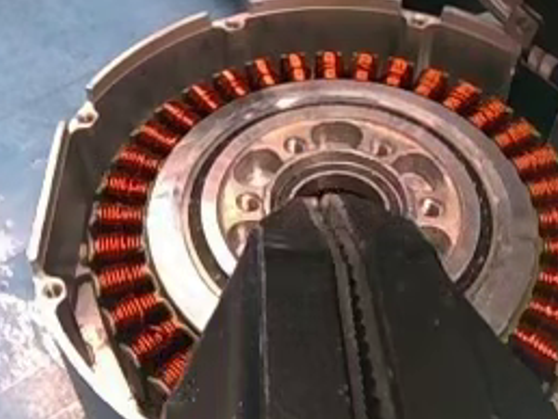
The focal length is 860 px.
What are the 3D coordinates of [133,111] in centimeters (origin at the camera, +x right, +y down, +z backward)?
(-2.7, -1.8, -15.3)

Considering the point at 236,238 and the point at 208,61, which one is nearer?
the point at 236,238

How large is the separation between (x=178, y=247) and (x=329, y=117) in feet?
0.12

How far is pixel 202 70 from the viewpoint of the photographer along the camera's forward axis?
0.527 ft

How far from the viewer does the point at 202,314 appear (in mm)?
127

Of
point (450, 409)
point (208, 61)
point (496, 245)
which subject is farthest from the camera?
point (208, 61)

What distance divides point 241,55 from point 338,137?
27 millimetres

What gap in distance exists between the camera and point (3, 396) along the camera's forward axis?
0.15 meters

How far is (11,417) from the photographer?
146mm

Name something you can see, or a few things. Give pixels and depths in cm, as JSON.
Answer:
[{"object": "motor housing", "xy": [338, 137], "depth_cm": 15.0}, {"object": "copper coils", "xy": [133, 232], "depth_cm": 13.9}]

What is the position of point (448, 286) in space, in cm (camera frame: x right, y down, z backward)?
(1.6, 0.7, -8.3)

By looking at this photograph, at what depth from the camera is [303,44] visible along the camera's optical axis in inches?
6.48

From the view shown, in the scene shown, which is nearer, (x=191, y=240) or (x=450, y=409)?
(x=450, y=409)

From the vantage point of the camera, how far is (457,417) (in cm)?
6.8

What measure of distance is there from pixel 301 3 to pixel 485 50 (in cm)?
3.5

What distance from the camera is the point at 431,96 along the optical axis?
0.511 ft

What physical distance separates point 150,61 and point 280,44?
0.03 metres

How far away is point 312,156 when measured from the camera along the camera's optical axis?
0.14m
